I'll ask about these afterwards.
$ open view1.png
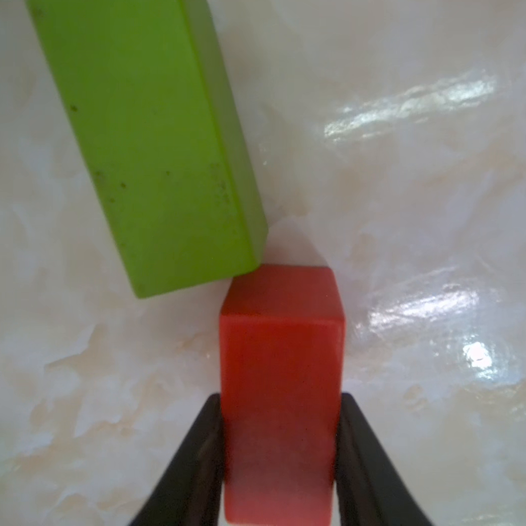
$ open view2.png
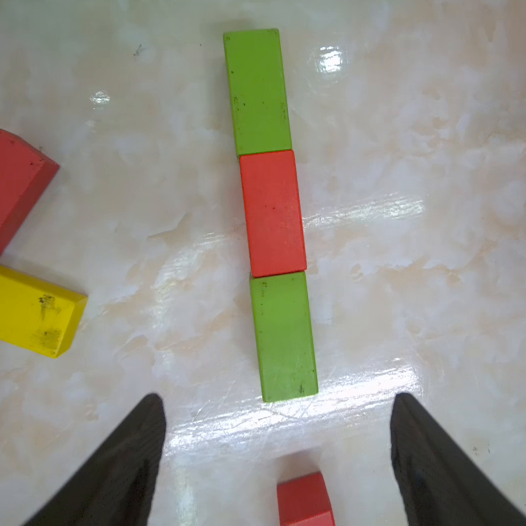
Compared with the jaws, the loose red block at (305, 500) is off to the right.
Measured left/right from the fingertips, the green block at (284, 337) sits 2 millimetres to the right.
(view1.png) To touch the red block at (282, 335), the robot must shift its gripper 0 millimetres to the right, 32 millimetres up and 6 millimetres back.
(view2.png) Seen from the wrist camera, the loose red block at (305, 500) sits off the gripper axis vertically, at 124 millimetres down.
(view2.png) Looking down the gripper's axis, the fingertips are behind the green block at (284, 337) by 68 millimetres.
